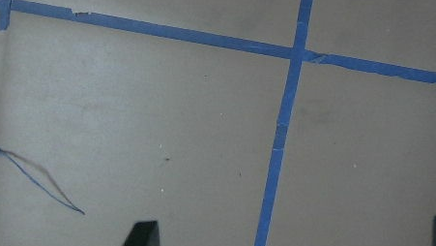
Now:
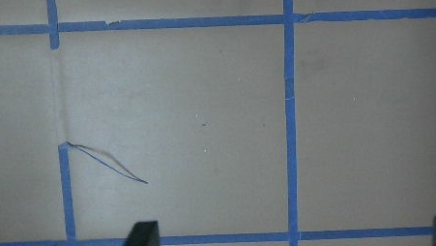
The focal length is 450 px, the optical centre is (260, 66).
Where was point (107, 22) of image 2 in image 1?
[74, 11]
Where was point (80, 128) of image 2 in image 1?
[15, 132]
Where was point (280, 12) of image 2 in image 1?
[290, 44]
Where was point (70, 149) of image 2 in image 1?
out of view
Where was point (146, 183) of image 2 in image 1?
[82, 214]
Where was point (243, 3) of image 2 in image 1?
[246, 23]
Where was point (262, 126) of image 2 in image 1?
[237, 175]
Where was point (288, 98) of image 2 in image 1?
[276, 149]
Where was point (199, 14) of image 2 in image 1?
[190, 25]
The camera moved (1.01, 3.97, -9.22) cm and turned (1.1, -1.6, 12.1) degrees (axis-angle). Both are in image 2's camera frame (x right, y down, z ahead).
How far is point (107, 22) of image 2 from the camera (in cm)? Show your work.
Match in image 1: (74, 11)
Lens distortion: small
With the camera's turn undone = (74, 11) rotated by (-1.1, 1.6, -12.1) degrees = (82, 59)
Shift in y = 59 − 22 = 37 px
Pixels from centre = 59 − 66 = -7 px
Depth = (focal length × move down − pixels from centre × move ahead) ÷ shift = (450 × 3.97 − (-7) × (-9.22)) ÷ 37 = (1786.5 − 64.54) ÷ 37 = 1721.96 ÷ 37 = 46.5 cm
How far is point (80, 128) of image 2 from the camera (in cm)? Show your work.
Match in image 1: (15, 132)
Lens distortion: small
With the camera's turn undone = (15, 132) rotated by (-1.1, 1.6, -12.1) degrees = (50, 188)
Shift in y = 188 − 128 = 60 px
Pixels from centre = 188 − 66 = 122 px
Depth = (focal length × move down − pixels from centre × move ahead) ÷ shift = (450 × 3.97 − 122 × (-9.22)) ÷ 60 = (1786.5 − (-1124.84)) ÷ 60 = 2911.34 ÷ 60 = 48.5 cm
